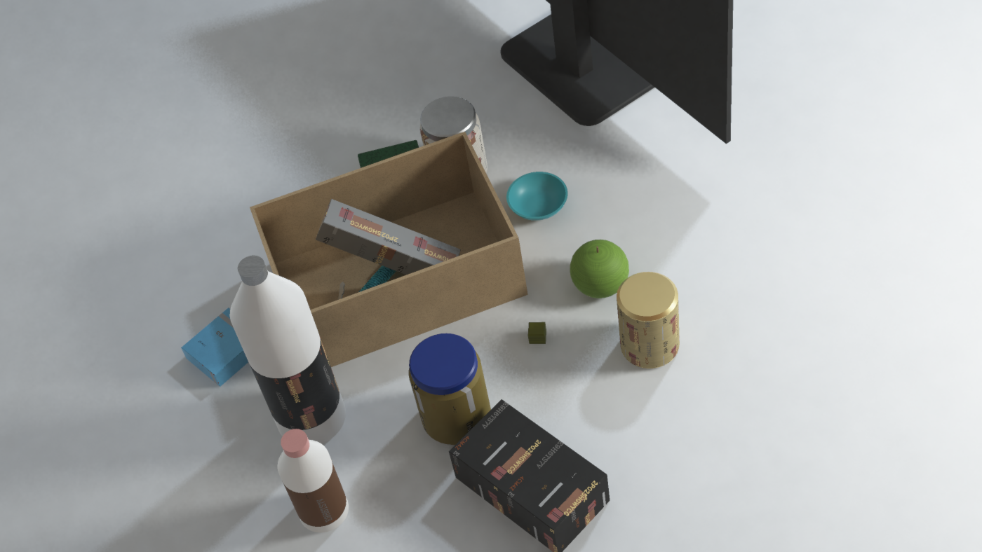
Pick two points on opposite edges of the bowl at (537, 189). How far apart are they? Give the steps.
True span ≈ 7.1 cm
Edge pixels: (537, 171), (537, 220)
Apparent span = 220 - 171 = 49 px
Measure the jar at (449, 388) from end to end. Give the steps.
True span ≈ 13.0 cm
Edge pixels: (434, 334), (463, 435)
Apparent span = √((463 - 434)² + (435 - 334)²) = 105 px
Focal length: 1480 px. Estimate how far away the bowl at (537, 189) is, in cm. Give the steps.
Depth = focal length × true span / apparent span = 1480 × 7.1 / 49 = 214.4 cm
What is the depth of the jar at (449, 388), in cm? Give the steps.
Depth = focal length × true span / apparent span = 1480 × 13.0 / 105 = 183.2 cm
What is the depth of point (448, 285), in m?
1.859
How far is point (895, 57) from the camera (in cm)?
211.2
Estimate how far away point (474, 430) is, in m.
1.741
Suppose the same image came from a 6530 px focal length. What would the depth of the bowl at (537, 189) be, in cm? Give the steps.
Depth = focal length × true span / apparent span = 6530 × 7.1 / 49 = 946.2 cm
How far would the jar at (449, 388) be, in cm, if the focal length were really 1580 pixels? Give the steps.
Depth = focal length × true span / apparent span = 1580 × 13.0 / 105 = 195.6 cm
